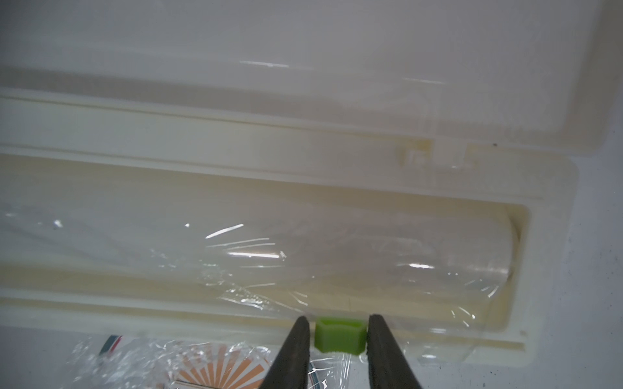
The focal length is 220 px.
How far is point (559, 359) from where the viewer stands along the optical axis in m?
0.18

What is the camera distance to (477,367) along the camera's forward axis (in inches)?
7.19

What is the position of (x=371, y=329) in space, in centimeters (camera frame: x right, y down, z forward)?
(2.8, 6.3, 11.2)

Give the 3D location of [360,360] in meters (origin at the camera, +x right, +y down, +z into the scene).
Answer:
(0.037, 0.127, 0.182)

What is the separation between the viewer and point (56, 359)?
0.561 feet

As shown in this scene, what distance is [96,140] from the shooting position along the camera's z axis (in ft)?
0.31

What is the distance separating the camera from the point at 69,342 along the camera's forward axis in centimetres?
16.6

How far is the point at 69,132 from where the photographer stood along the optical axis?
9.3 centimetres

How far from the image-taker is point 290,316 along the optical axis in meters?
0.17

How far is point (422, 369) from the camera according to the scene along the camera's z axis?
187 millimetres

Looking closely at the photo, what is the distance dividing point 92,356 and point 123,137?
18.4cm

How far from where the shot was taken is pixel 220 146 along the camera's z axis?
9.3 cm

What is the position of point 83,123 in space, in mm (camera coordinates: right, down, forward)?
(-99, -29, 92)
